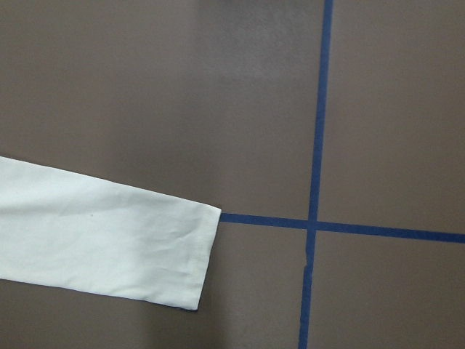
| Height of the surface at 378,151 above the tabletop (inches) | 0.0 |
